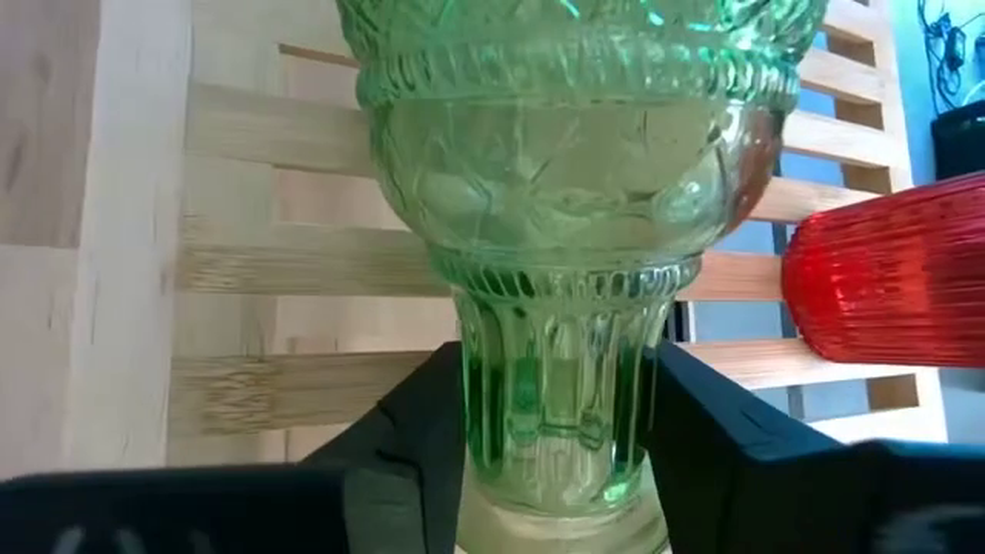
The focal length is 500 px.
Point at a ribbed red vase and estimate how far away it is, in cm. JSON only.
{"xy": [884, 259], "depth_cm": 13.7}
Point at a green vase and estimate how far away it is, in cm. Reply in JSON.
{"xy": [576, 116], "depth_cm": 6.7}
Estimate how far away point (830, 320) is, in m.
0.15
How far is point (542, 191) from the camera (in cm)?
7.1
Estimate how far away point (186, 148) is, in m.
0.10
